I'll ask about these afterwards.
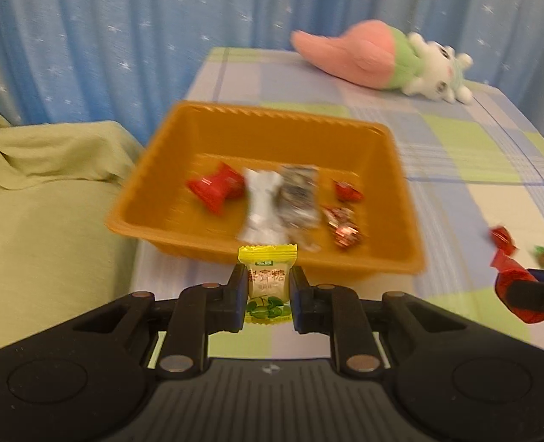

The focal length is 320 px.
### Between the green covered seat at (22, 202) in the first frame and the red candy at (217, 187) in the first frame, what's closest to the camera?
The closer one is the red candy.

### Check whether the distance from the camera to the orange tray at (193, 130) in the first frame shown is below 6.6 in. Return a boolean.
false

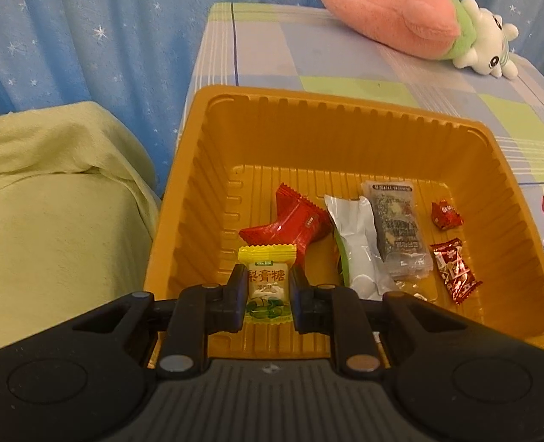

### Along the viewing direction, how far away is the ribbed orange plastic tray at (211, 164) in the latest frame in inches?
Its depth is about 8.9 in.

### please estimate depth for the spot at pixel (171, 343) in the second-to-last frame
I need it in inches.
2.7 in, roughly.

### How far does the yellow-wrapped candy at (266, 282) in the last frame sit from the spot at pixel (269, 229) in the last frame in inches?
~2.3 in

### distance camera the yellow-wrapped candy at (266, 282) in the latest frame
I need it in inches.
6.0 in, roughly.

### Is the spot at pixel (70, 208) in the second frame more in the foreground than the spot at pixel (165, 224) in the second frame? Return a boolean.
false

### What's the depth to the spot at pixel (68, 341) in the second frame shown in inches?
The camera is 2.4 in from the spot at pixel (68, 341) in the second frame shown.

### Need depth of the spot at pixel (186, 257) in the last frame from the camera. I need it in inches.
That's 6.8 in.

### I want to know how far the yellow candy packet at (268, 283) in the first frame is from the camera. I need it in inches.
About 5.8 in from the camera.

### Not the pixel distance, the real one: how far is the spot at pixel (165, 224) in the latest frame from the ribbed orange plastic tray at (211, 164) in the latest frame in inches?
Roughly 3.0 in.

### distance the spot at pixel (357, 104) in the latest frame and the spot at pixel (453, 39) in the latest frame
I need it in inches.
About 10.9 in apart.

